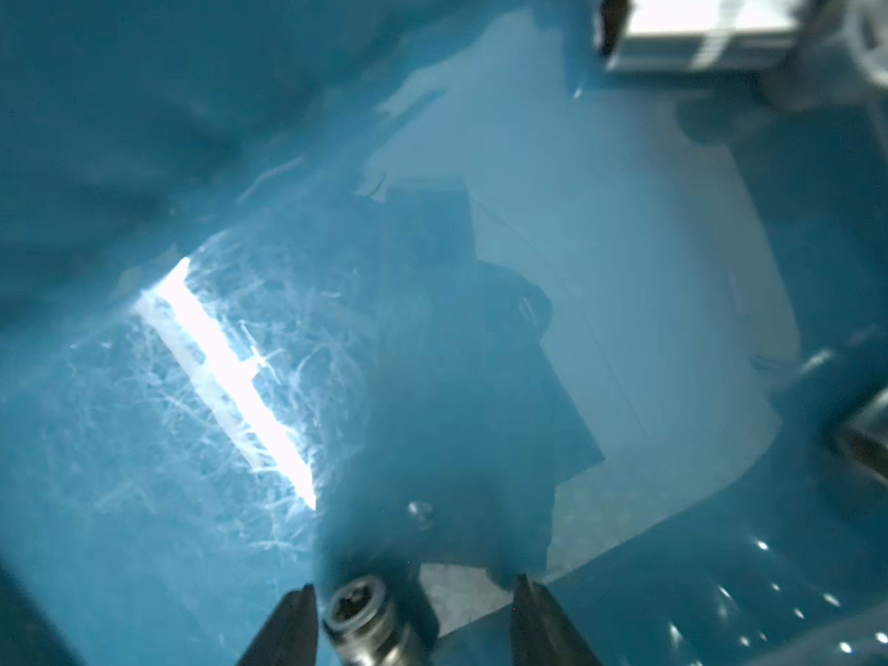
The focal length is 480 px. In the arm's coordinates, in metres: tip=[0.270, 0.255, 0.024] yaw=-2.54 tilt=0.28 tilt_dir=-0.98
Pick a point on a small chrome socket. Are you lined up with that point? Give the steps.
Small chrome socket: pixel (379, 656)
Spot straight below the gripper: (411, 578)
Error right in the image ~ -0.006 m
Error up in the image ~ -0.008 m
Image right, in the arm's axes = (cos(yaw), sin(yaw)) = (cos(-2.54), sin(-2.54)) = (-0.824, -0.566)
Image up, in the arm's axes = (-sin(yaw), cos(yaw)) = (0.566, -0.824)
Move = error right * image right + error up * image up = -0.006 * (-0.824, -0.566) + (-0.008) * (0.566, -0.824) = (0.000, 0.010) m
New position = tip + move = (0.270, 0.255) + (0.000, 0.010) = (0.270, 0.265) m
Length of the move = sqrt(0.000**2 + 0.010**2) = 0.010 m
Lined up (within 0.02 m)? 0.010 < 0.02, so yes
